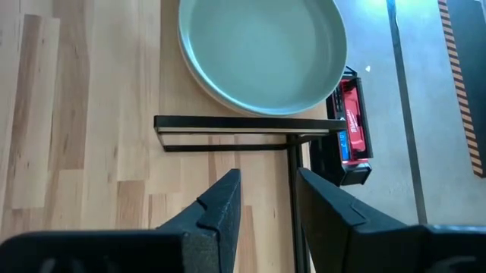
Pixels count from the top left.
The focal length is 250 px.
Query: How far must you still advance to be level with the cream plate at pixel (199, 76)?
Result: ~13.9 cm
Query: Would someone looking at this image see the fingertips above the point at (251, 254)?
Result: yes
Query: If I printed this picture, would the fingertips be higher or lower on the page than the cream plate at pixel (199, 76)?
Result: lower
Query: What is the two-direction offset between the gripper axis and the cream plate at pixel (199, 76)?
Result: left: 5.6 cm and up: 2.8 cm
